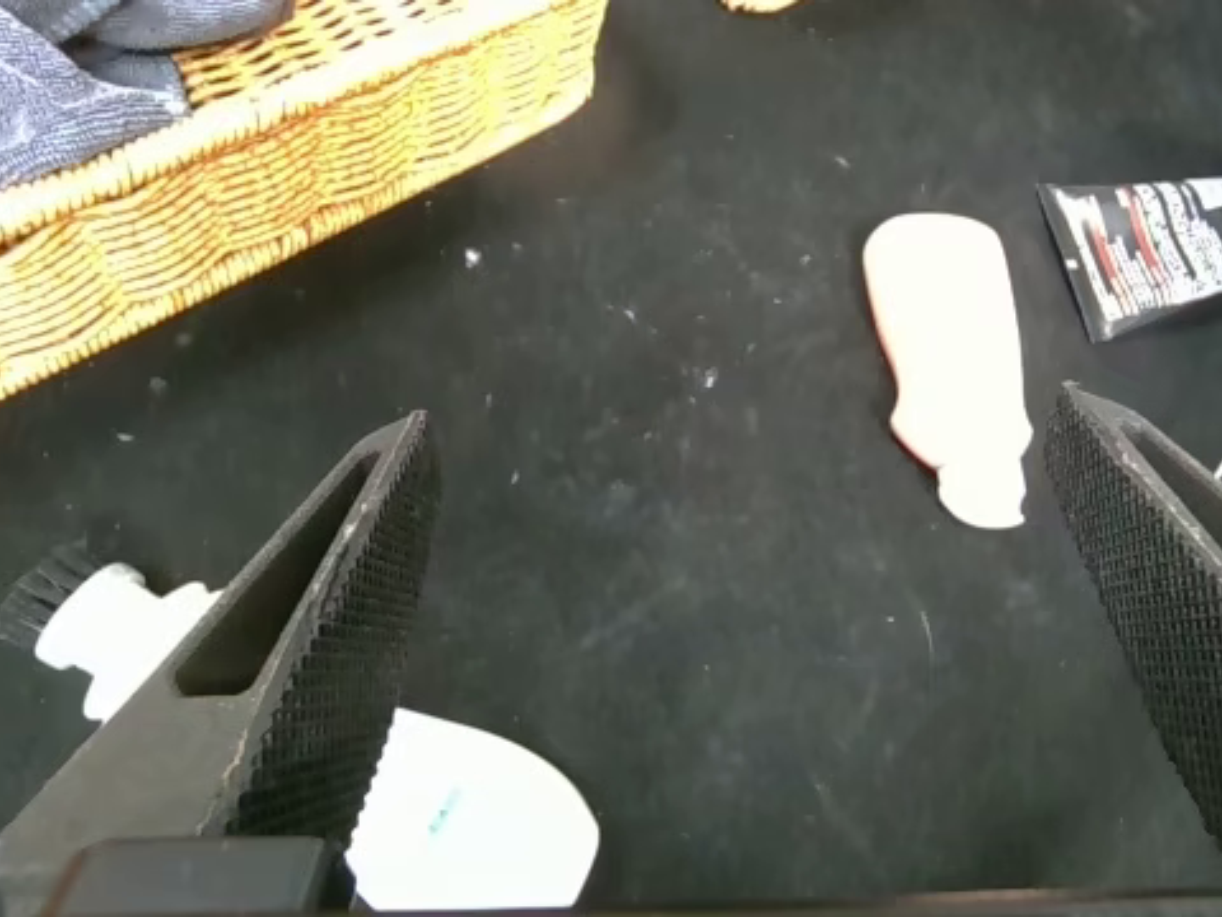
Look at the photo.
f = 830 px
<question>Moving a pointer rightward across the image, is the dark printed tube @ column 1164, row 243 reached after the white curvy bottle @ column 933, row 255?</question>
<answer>yes</answer>
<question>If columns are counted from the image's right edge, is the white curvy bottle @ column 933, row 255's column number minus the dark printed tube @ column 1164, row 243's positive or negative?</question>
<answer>positive</answer>
